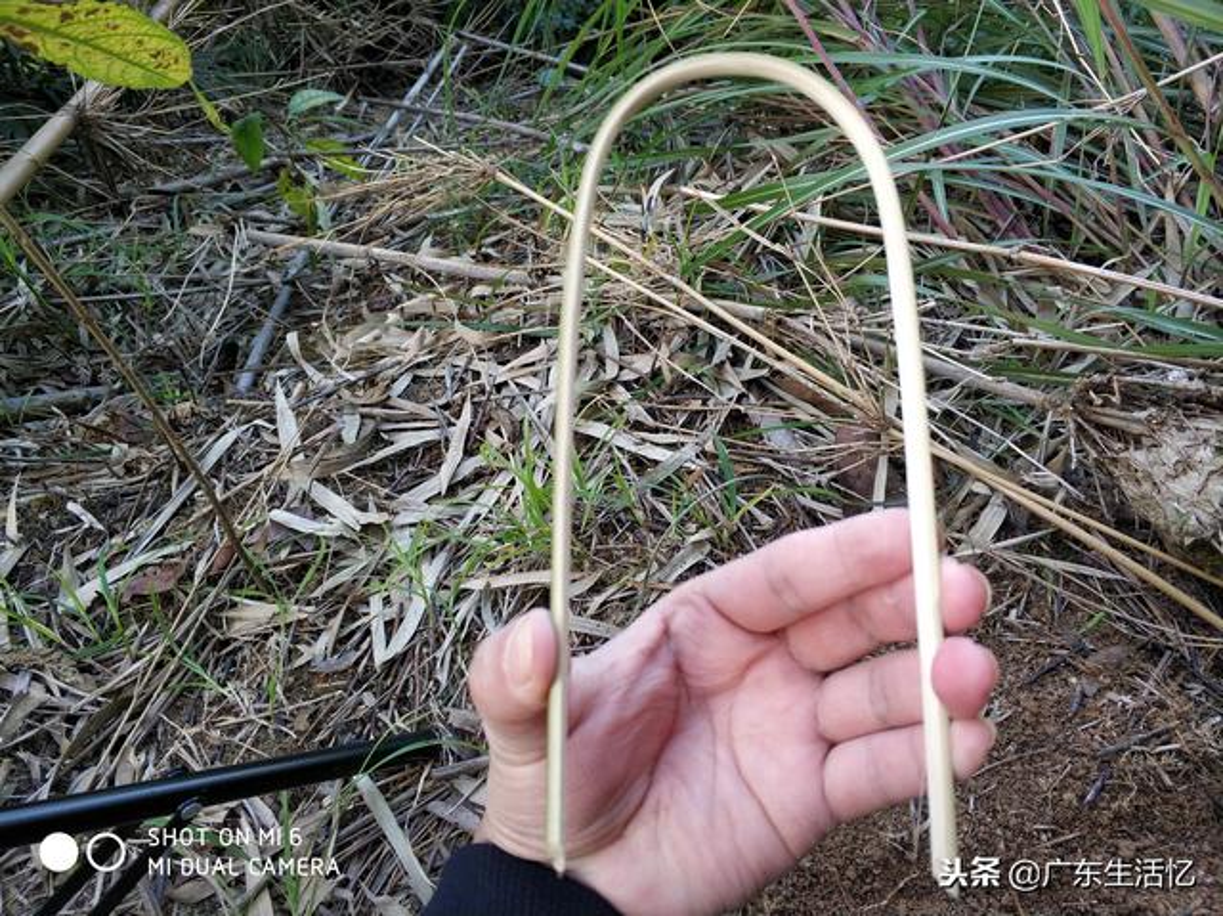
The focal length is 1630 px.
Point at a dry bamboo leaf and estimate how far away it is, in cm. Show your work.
Location: (396, 838)
Edges: (360, 775), (429, 899)
Size in the image = √((429 - 360)² + (899 - 775)²) = 142 px
Physical size ≈ 9.0 cm
Depth = focal length × physical size / size in the image = 1630 × 9.0 / 142 = 103.3 cm
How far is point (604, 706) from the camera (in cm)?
89.9
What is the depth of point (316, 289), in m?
1.392
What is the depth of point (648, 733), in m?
0.919
